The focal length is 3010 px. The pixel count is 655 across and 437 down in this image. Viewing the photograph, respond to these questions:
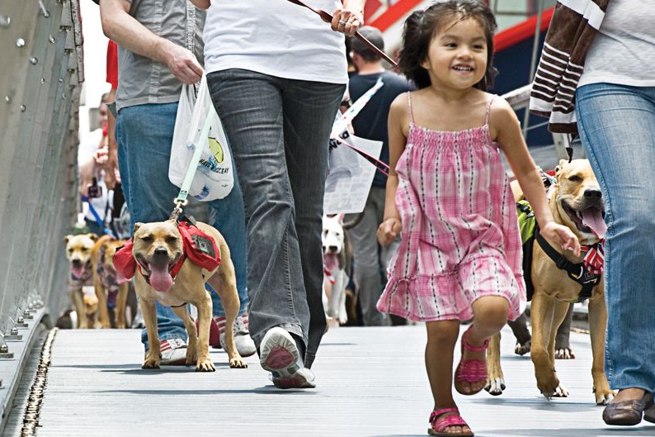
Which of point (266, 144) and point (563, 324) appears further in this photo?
point (563, 324)

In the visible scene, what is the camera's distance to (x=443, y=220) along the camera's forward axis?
8867 millimetres

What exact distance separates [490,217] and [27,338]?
4.17 metres

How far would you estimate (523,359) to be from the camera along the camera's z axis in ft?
51.7

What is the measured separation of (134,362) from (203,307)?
2.84 feet

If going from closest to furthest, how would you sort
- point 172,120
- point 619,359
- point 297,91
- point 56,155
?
point 619,359
point 297,91
point 172,120
point 56,155

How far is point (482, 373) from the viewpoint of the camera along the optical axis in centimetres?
899

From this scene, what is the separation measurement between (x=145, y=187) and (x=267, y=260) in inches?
134

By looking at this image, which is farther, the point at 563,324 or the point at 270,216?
the point at 563,324

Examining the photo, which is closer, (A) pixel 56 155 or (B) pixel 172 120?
(B) pixel 172 120

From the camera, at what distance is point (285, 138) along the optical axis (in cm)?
1155

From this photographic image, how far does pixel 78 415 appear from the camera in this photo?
9.08 metres

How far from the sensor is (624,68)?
32.1 feet

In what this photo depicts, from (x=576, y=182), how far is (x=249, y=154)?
5.41 ft

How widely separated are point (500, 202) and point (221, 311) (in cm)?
623

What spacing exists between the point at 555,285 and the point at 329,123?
1127 mm

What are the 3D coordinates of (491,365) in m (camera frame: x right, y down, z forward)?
(0.66, 0.59, 12.11)

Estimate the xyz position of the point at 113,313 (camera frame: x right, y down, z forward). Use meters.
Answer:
(-2.30, 1.02, 32.37)

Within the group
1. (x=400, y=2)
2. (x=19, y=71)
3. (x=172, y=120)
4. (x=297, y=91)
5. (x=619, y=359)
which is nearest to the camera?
(x=19, y=71)

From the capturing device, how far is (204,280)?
45.3 feet

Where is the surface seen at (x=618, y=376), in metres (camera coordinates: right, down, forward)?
(0.91, 0.49, 9.47)

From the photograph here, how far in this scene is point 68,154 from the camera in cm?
2287

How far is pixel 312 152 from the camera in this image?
456 inches
